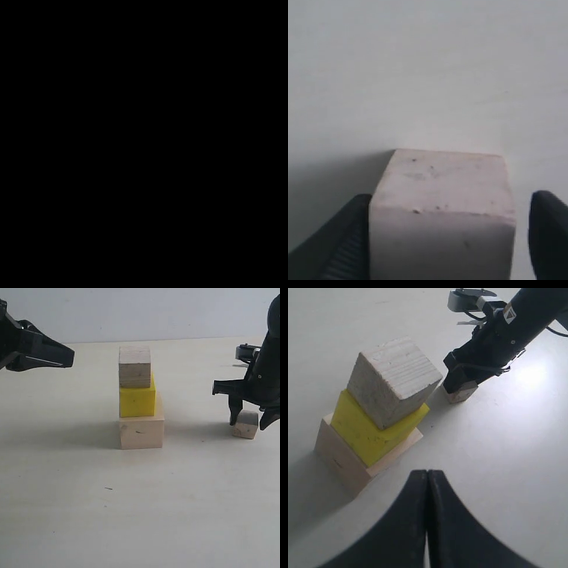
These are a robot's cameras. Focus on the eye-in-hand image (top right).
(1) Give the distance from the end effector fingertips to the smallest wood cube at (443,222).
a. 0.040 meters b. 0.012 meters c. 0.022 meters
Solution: c
